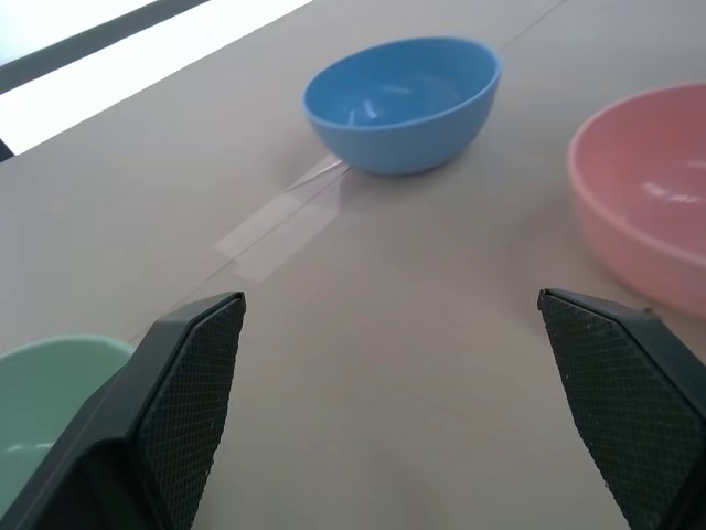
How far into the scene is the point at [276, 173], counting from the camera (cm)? 35.0 cm.
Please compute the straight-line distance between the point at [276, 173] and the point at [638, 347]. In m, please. 0.313 m.
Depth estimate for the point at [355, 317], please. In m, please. 0.231 m.
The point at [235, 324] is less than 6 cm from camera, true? No.
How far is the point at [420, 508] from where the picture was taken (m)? 0.148 m.
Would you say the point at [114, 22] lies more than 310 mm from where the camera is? Yes.
